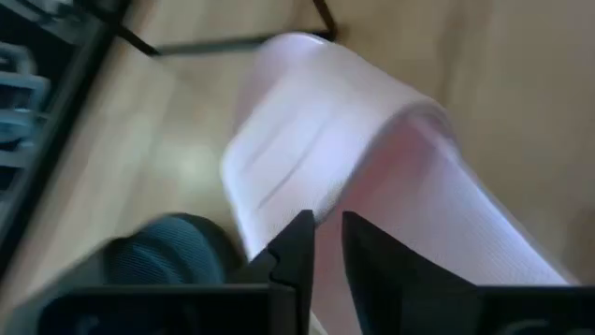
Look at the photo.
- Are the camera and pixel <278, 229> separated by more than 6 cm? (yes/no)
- yes
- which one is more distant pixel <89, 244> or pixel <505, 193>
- pixel <89, 244>
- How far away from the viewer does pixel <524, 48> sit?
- ~14.7 cm
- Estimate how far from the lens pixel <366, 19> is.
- ~19.5 cm
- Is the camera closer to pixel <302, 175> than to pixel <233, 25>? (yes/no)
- yes
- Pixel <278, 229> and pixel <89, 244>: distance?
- ~22.6 cm
